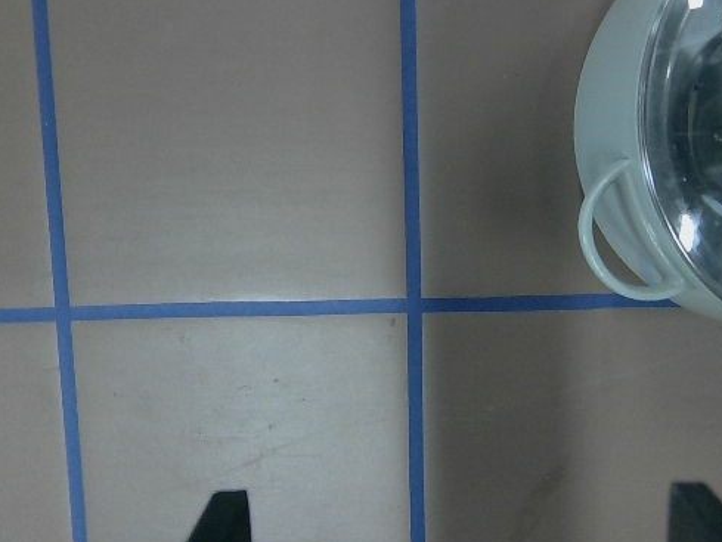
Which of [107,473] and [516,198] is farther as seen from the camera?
[107,473]

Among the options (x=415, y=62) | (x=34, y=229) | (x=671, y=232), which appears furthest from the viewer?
(x=34, y=229)

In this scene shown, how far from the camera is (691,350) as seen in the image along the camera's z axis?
1.483 ft

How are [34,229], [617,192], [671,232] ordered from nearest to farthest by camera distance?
1. [671,232]
2. [617,192]
3. [34,229]

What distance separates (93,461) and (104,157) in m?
0.209

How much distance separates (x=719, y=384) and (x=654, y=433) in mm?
55

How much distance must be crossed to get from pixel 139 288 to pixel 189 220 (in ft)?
0.189

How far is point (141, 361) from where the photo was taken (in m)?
0.476

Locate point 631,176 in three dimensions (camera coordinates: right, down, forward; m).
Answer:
(0.130, -0.045, 0.320)

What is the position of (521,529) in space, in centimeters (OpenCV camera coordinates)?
(11.3, 18.1, 47.6)

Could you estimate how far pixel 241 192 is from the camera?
457 millimetres

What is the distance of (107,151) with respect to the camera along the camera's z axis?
45.9 cm

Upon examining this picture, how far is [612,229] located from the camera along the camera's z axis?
0.373 m

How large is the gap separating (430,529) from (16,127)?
1.275ft

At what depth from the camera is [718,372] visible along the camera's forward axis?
453 millimetres

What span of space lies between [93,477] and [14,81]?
27.2cm

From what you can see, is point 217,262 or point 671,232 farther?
point 217,262

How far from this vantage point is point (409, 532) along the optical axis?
0.482 metres

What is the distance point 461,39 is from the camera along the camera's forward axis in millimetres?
435

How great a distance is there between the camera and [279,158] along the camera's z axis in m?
0.453

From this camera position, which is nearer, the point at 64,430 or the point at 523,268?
the point at 523,268

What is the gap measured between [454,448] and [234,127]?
262 millimetres

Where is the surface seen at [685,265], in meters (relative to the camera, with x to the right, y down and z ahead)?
(0.154, -0.003, 0.316)
